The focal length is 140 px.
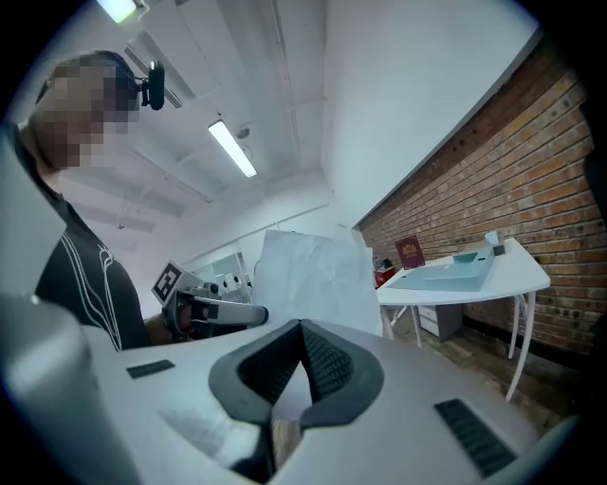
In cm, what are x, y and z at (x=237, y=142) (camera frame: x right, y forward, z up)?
(-88.9, 158.5, 136.0)

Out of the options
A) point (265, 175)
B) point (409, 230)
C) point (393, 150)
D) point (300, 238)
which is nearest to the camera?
point (300, 238)

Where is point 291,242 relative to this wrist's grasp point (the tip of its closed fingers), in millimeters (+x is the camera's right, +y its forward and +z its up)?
(-13, 124, 54)

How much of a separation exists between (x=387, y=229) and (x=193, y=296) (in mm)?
2065

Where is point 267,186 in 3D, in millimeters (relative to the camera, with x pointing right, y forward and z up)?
(-854, 3205, 1370)

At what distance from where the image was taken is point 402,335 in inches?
43.69

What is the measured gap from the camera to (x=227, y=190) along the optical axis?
10.758 ft

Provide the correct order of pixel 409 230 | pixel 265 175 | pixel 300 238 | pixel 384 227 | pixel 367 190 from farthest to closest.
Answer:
pixel 265 175, pixel 384 227, pixel 367 190, pixel 409 230, pixel 300 238

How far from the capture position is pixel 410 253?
85.7 cm

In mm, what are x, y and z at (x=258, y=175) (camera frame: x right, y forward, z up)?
(-1016, 2943, 1523)

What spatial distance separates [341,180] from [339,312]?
2.53 m

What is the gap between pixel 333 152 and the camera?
7.021ft

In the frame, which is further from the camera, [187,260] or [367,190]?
[187,260]

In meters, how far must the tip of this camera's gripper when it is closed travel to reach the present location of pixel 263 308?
0.10

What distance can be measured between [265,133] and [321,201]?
1.73 metres

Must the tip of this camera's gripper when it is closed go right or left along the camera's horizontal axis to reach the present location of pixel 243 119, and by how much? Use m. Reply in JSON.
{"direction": "left", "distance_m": 0.830}

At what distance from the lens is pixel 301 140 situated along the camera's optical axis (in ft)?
7.36

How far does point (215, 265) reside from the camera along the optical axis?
331.3 centimetres

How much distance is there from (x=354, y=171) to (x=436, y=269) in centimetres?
163.3

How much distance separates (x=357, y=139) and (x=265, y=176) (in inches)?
89.96

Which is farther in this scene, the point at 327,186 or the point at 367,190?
the point at 327,186

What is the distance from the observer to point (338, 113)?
141.8 centimetres

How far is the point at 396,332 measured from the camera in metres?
1.20

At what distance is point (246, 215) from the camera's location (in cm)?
318.2

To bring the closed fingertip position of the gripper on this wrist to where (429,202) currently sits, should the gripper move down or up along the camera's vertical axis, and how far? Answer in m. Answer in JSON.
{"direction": "up", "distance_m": 0.403}

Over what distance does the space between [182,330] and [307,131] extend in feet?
9.15

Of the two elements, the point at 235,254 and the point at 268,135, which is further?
the point at 235,254
